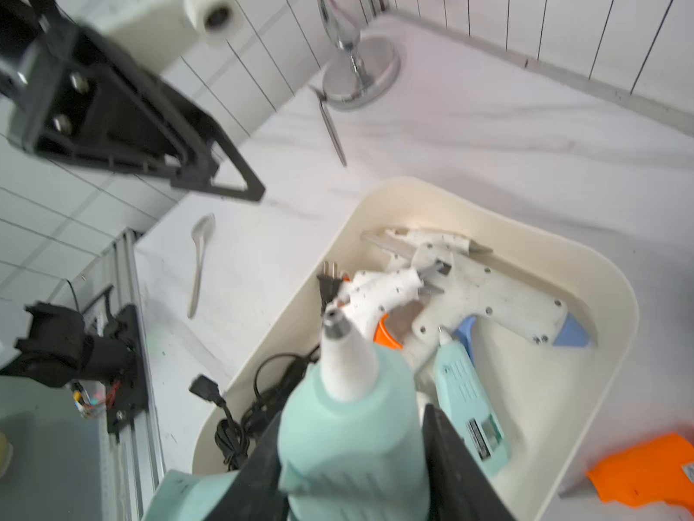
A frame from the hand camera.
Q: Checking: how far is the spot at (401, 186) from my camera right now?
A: Close to 32.9 cm.
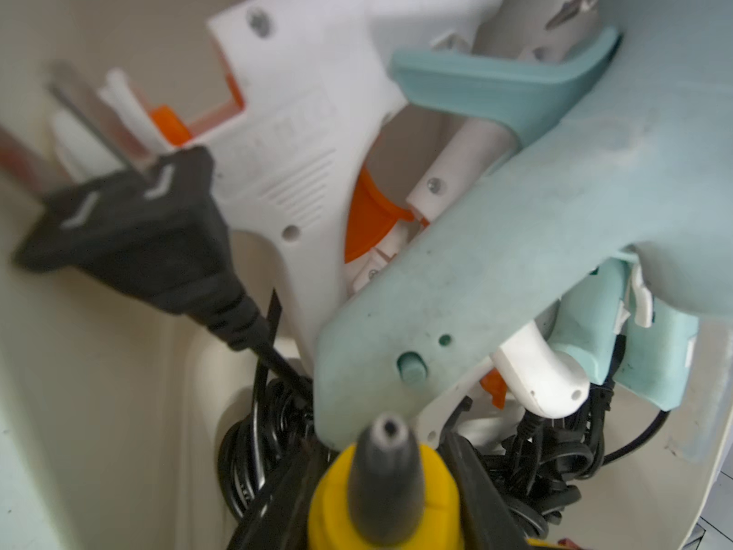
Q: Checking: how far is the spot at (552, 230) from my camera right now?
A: Close to 6.7 cm.
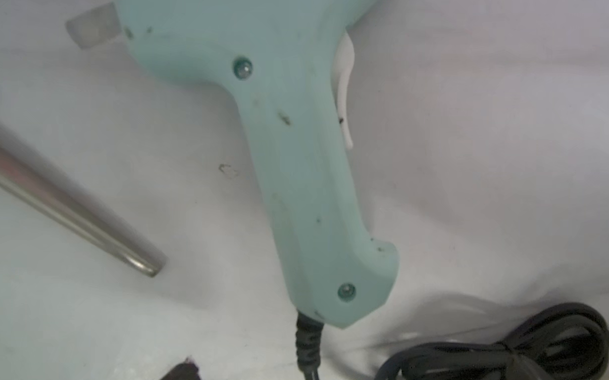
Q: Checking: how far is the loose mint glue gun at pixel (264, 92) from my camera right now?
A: Close to 8.8 cm.
